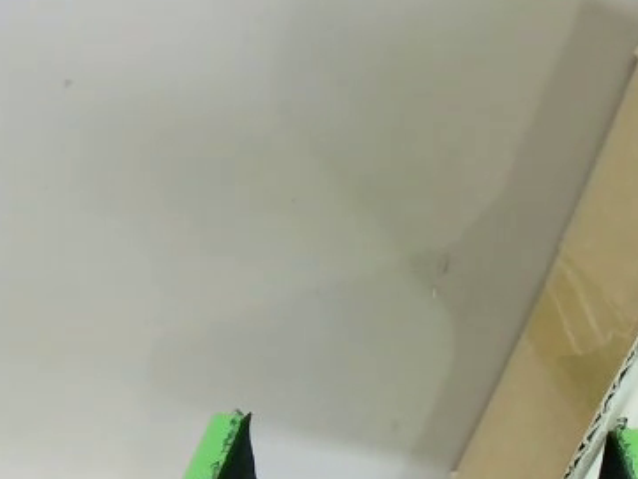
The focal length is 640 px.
The spot at (20, 186) is less than 20 cm from camera, true? no
Check whether the distance from the camera to the spot at (448, 476) exceeds 71 cm. no
From where this photo was taken, how far away is the smooth table seen at (163, 198)? 28.4 cm
What's the distance from my viewpoint to the spot at (508, 138)? 28.3 cm
What's the distance from my viewpoint to the spot at (99, 311)? 29.8 cm
Compute the depth of the spot at (11, 440) in camera coordinates. 31.7 cm
Along the viewing direction, how far away is the spot at (382, 126)? 27.9 cm
